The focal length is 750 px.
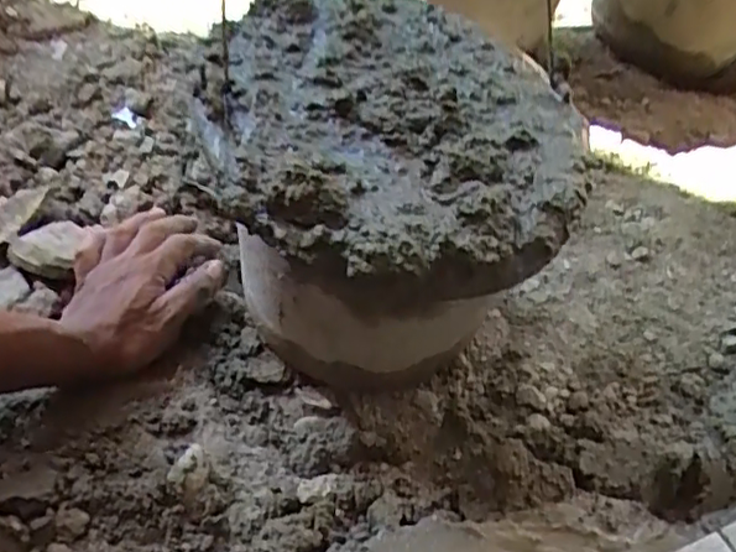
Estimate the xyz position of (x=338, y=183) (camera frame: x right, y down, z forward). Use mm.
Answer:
(-17, -52, 426)

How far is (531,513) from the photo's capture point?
49.3 centimetres

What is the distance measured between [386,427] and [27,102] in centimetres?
56.6

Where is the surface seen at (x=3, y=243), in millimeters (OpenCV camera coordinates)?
(-328, -29, 677)

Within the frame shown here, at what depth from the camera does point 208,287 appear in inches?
23.70

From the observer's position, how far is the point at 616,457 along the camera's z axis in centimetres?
52.9

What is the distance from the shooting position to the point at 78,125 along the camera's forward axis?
2.592 ft

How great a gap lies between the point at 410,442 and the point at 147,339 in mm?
212

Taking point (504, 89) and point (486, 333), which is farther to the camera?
point (486, 333)

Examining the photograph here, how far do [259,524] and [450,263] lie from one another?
23.6cm

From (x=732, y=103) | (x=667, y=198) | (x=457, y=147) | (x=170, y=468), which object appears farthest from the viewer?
(x=732, y=103)

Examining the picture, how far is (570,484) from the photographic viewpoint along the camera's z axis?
0.506 m

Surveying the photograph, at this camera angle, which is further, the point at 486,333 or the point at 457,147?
the point at 486,333

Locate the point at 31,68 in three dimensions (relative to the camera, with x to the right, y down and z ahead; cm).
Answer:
(-38.9, -23.9, 87.6)

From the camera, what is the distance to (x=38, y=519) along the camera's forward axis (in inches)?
19.21

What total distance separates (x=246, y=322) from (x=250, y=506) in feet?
0.517

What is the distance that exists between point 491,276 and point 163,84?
578 millimetres

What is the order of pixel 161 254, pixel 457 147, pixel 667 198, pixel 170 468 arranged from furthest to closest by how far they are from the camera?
pixel 667 198
pixel 161 254
pixel 170 468
pixel 457 147

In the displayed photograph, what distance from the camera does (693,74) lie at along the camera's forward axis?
966 mm

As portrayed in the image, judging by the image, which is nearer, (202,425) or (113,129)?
(202,425)

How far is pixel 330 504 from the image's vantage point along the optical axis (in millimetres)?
508

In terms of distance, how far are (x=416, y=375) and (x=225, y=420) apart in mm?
146

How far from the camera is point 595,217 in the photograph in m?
0.741
